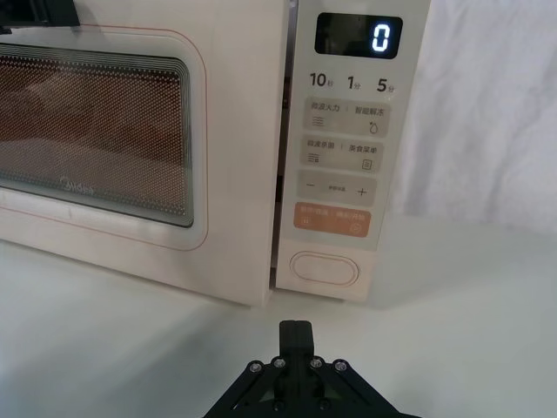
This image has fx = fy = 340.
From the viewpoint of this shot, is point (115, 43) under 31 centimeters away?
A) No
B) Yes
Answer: B
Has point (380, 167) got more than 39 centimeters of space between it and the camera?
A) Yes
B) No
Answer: B
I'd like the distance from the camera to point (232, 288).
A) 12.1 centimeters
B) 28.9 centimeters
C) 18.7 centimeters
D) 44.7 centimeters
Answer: B
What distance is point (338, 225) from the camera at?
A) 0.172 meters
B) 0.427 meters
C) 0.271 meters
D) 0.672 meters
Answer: C
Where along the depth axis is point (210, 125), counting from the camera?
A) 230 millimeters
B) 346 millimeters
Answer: A
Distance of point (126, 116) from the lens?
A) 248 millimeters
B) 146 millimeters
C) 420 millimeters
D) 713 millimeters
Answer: A
